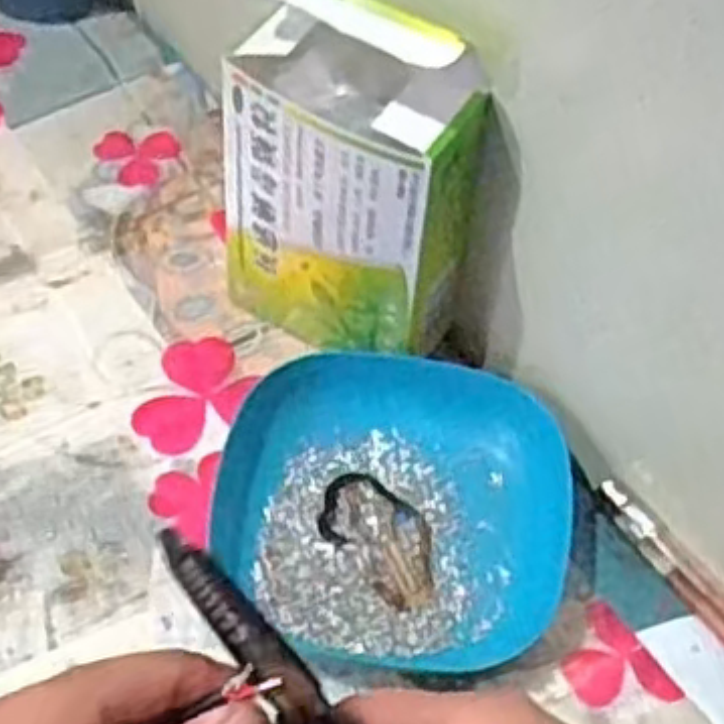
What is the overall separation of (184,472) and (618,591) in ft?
0.606

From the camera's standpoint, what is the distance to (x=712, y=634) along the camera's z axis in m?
0.478

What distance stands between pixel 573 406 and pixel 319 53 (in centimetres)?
17.6

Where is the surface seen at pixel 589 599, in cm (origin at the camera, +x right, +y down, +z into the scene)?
(9.1, 9.5, 48.7)

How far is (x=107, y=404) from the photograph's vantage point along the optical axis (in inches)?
20.67

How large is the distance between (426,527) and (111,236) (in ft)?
0.708

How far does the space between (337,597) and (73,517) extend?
115 millimetres

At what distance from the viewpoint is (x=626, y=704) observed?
456mm

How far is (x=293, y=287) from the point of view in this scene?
531 mm

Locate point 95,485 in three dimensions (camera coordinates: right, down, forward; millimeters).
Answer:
(-111, 51, 504)

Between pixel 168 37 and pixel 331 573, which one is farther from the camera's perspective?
pixel 168 37

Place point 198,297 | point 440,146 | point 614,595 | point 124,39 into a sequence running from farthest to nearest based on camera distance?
point 124,39
point 198,297
point 614,595
point 440,146

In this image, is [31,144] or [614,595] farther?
[31,144]

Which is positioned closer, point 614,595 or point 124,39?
point 614,595

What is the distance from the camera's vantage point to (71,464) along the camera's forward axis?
0.509m

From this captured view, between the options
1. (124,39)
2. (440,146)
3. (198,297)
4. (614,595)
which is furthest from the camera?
(124,39)

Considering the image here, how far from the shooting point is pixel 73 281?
57.2 cm

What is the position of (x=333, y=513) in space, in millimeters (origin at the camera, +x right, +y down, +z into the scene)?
(-12, 62, 498)

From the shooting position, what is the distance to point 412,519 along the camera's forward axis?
50.0 cm

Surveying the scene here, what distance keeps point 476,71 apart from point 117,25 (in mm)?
289

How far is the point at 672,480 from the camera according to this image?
1.567ft

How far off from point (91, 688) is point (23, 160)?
0.411 metres

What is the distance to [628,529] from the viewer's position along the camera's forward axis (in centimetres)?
49.9
